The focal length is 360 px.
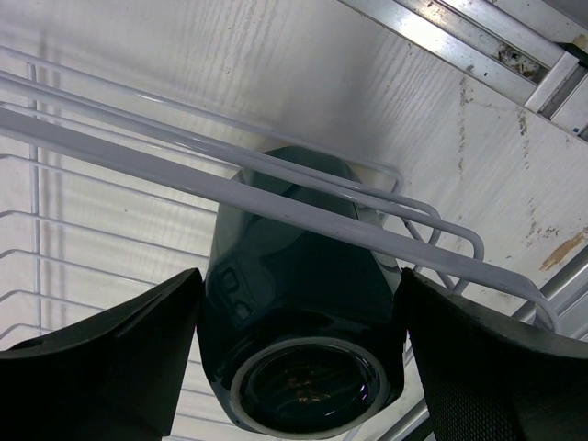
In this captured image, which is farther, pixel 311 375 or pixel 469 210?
pixel 469 210

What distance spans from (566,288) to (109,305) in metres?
0.314

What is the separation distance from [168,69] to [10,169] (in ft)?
0.385

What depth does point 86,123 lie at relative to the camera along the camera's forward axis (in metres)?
0.194

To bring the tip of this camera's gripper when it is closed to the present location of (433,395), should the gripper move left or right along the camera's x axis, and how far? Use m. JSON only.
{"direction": "right", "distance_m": 0.043}

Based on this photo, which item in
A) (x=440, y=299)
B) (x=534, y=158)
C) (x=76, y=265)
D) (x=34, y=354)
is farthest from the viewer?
(x=76, y=265)

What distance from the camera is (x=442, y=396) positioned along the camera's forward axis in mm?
105

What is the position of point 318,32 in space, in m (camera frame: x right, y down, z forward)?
(0.008, -0.091, 0.168)

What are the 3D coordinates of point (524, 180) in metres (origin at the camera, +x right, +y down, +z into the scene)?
(0.125, -0.026, 0.201)

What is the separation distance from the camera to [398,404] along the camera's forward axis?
306mm

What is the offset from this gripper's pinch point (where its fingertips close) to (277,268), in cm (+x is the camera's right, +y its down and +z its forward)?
(-0.6, -0.5, -3.9)

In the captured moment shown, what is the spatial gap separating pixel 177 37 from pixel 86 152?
11.8 centimetres

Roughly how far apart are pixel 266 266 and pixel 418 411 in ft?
0.892

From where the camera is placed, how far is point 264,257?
11.5 cm

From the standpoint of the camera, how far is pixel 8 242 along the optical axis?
234 mm

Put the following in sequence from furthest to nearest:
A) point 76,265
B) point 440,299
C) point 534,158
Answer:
point 76,265 > point 534,158 > point 440,299

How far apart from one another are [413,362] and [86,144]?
271 millimetres

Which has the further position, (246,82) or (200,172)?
(246,82)

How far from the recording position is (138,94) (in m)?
0.185

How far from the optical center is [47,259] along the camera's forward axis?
23.6 cm

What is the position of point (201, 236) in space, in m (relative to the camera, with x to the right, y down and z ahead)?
(-0.063, 0.006, 0.227)

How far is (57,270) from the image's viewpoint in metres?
0.245

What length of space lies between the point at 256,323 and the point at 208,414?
266mm

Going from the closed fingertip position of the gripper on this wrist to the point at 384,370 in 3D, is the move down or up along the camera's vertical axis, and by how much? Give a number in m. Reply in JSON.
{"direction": "down", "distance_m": 0.027}

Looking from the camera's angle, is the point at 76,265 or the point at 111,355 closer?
the point at 111,355

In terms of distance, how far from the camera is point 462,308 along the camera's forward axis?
0.329 feet

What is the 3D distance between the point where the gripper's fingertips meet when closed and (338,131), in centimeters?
8.2
